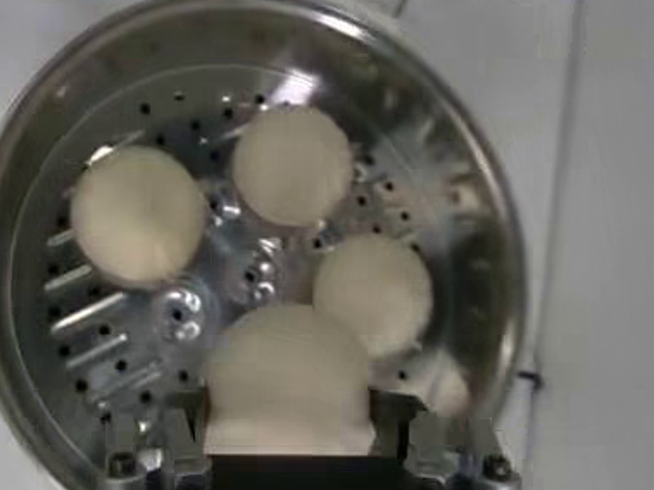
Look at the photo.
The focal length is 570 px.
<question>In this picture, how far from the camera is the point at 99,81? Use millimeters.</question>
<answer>About 311 mm.</answer>
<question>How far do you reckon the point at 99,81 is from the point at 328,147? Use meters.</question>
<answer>It comes to 0.14 m.</answer>
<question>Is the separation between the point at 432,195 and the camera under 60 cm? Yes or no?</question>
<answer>Yes</answer>
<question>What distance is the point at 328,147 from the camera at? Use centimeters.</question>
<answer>The depth is 35 cm.</answer>
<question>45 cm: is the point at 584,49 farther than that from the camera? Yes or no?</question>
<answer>Yes</answer>
